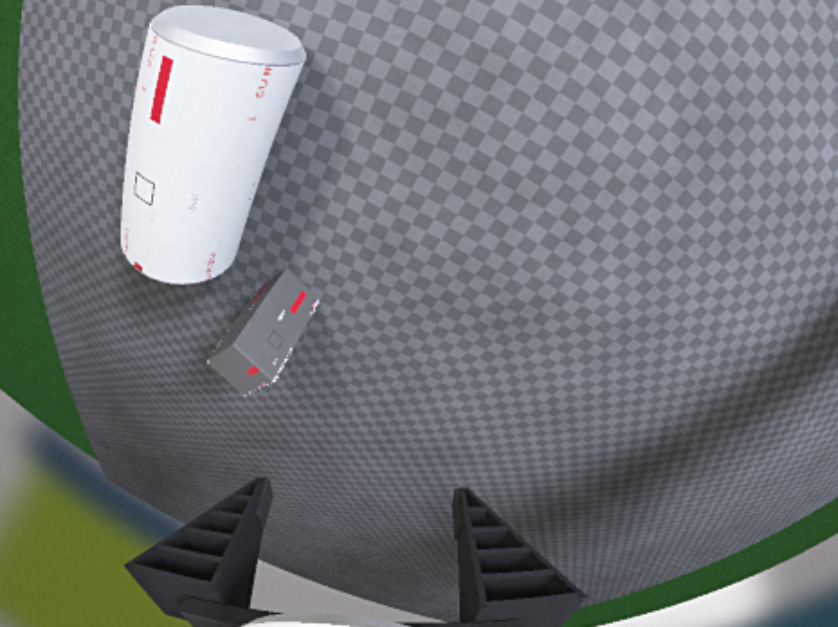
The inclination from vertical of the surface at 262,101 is 24 degrees.
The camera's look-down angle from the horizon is 50 degrees.
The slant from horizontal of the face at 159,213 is 10 degrees.
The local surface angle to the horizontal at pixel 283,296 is 90 degrees.
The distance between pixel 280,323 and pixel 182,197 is 9 centimeters.
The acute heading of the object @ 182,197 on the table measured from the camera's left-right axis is 60 degrees.
